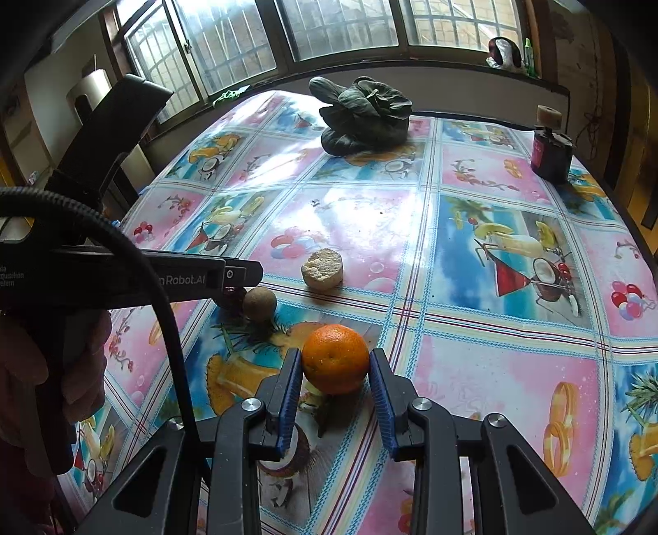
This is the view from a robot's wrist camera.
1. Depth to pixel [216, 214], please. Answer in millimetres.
I'd say 285 millimetres.
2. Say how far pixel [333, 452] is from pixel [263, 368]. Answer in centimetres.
I'd say 6.6 centimetres.
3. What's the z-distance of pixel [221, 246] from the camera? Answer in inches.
The depth is 9.2 inches.
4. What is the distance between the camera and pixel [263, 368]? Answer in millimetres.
147 millimetres or so.
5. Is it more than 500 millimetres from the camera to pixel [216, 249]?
no
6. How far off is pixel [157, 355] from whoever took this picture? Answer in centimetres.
Pixel [157, 355] sits about 17.0 centimetres away.
